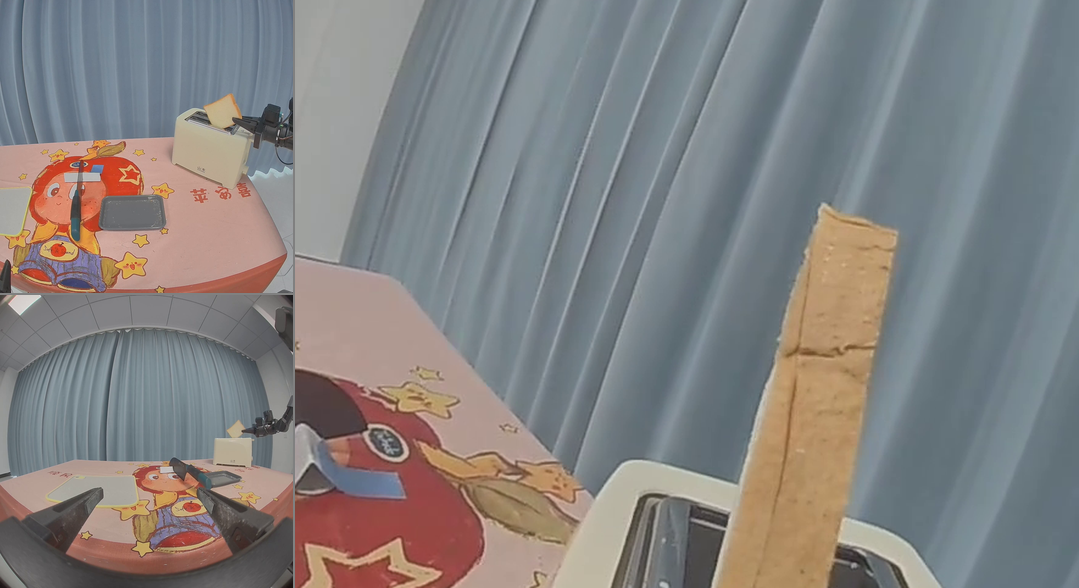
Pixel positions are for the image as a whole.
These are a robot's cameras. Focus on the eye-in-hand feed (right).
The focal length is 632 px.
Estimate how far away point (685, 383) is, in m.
1.176
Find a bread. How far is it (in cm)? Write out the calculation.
Location: (807, 443)
Edge pixels: (744, 467), (852, 493)
Size in the image = √((852 − 744)² + (493 − 467)²) = 111 px
Physical size ≈ 1.5 cm
Distance = focal length × physical size ÷ size in the image = 632 × 1.5 ÷ 111 = 8.5 cm
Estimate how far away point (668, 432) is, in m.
1.162
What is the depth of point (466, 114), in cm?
232.7
